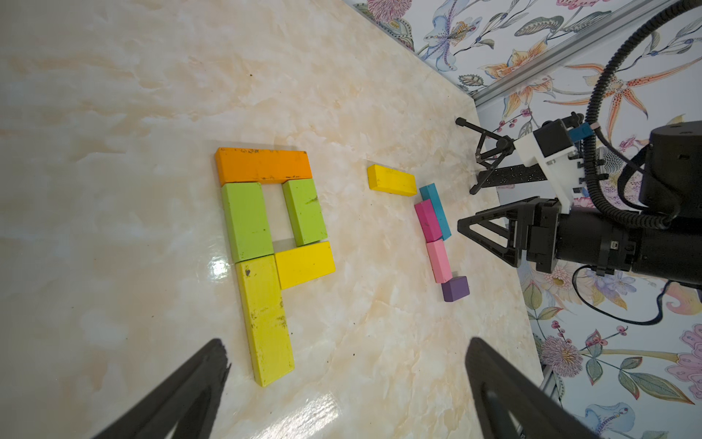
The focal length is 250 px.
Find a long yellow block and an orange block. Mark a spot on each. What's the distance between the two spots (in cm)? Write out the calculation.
Long yellow block: pixel (305, 262), depth ≈ 22.6 cm
Orange block: pixel (245, 165), depth ≈ 21.0 cm
Difference across the image ≈ 9.4 cm
Depth difference = 22.6 - 21.0 = 1.6 cm
Total distance = √(difference across the image² + depth difference²) = √(9.4² + 1.6²) = 9.5 cm
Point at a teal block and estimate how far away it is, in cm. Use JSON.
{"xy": [427, 191], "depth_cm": 40.3}
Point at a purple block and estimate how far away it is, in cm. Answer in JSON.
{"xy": [454, 288], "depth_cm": 38.6}
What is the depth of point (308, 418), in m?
0.211
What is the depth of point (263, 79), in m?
0.259
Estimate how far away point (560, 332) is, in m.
0.631
